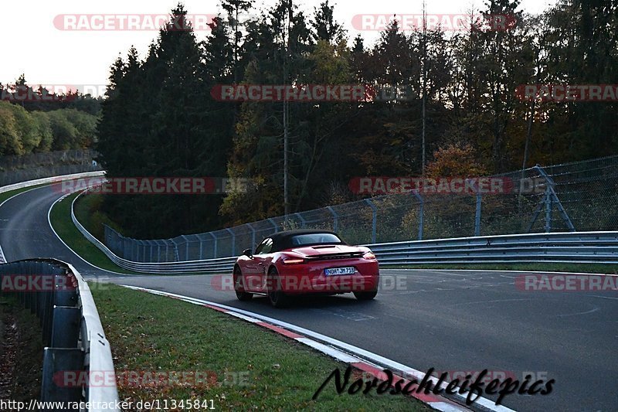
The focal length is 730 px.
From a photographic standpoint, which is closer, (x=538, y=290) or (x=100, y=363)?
(x=100, y=363)

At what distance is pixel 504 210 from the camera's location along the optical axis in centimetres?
1862

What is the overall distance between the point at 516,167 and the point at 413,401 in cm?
4294

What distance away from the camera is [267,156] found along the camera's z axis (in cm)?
5406

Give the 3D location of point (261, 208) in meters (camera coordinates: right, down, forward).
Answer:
(-3.57, 0.17, 55.19)

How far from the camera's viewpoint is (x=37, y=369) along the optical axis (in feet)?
32.7

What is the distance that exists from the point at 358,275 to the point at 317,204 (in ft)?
148

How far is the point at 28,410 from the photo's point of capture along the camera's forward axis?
286 inches

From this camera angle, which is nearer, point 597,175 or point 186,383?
point 186,383

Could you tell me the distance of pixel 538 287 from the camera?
12.5m

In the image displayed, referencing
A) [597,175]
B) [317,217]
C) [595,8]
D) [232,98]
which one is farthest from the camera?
[232,98]

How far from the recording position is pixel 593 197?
15641 millimetres

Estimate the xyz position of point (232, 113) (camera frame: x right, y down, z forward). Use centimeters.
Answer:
(-676, -824, 6519)

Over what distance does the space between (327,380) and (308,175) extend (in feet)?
164

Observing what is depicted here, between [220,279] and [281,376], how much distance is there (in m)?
16.3

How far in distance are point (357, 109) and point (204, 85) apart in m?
17.8

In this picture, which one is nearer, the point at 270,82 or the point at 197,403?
the point at 197,403

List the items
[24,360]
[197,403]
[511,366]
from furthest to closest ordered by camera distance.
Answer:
[24,360], [511,366], [197,403]

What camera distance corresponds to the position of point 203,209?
67.5m

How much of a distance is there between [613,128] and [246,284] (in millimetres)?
27926

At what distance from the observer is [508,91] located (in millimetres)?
43562

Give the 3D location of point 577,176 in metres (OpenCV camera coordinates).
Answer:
(5.86, -0.64, 16.03)

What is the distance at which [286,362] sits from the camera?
23.2 feet
